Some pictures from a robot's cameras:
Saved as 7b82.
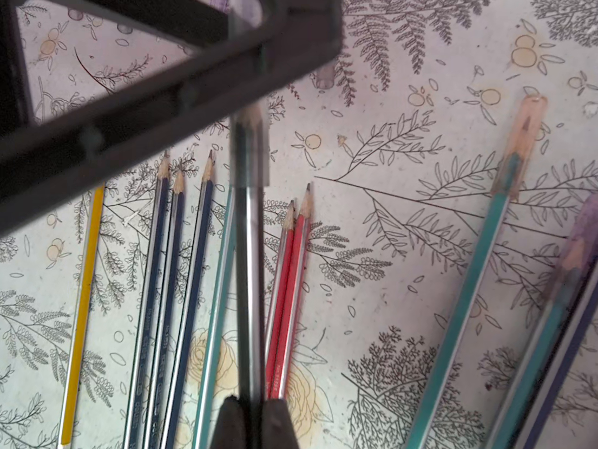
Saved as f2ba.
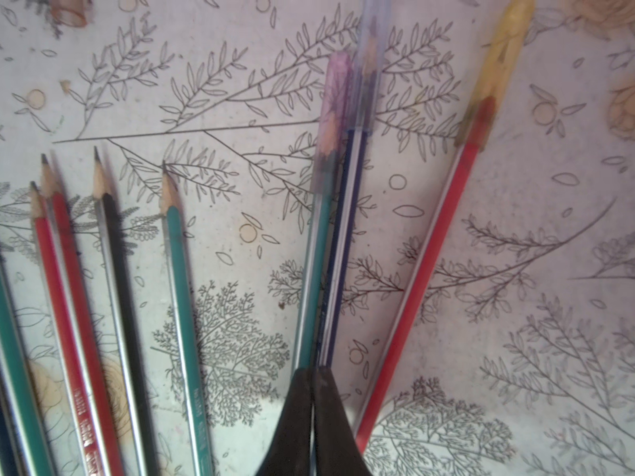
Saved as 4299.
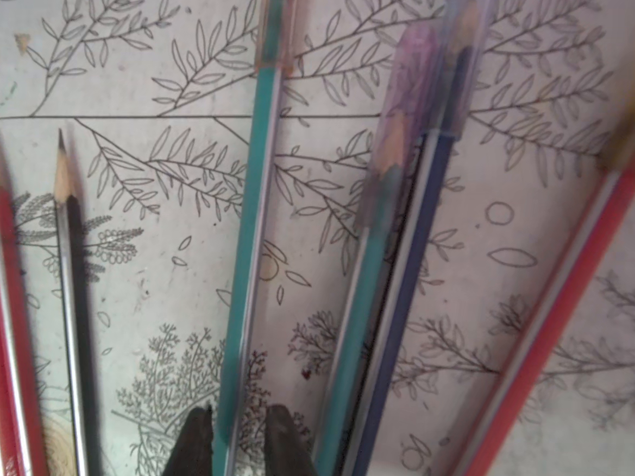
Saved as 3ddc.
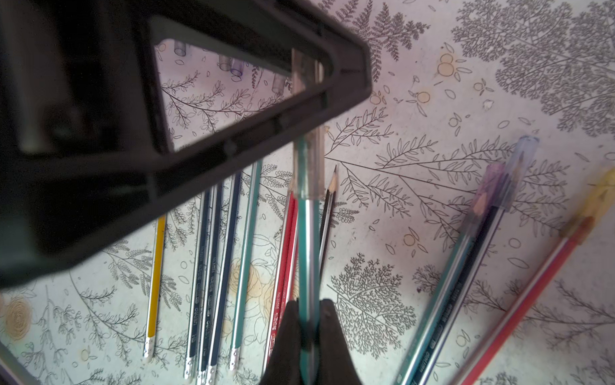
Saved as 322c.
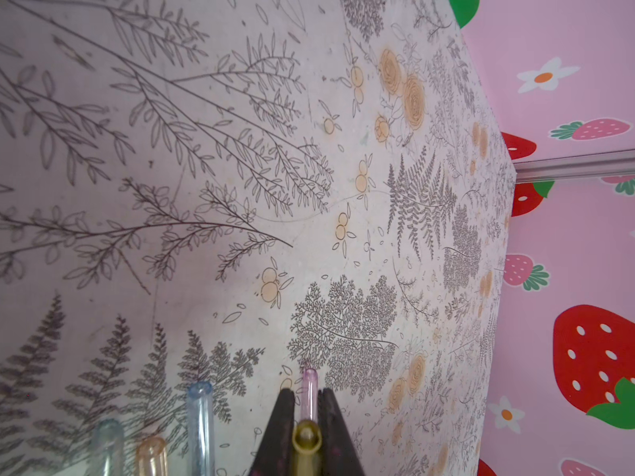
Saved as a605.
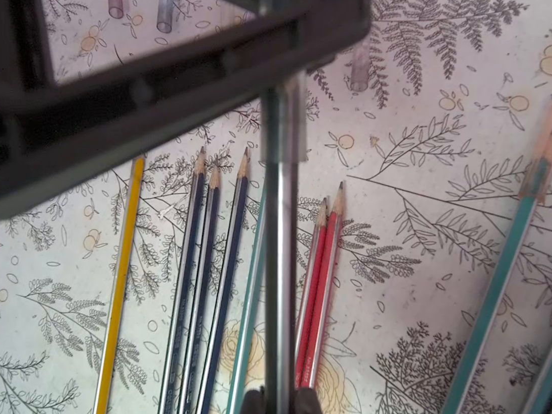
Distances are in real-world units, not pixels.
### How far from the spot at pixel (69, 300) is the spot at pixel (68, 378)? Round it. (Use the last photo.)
4 centimetres.

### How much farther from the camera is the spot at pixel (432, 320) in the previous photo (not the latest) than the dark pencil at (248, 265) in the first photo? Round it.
20 centimetres.

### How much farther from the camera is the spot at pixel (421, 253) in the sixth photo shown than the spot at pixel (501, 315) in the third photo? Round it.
6 centimetres.

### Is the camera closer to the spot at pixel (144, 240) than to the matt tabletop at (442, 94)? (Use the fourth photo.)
No.

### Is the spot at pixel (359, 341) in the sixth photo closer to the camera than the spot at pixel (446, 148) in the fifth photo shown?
Yes.

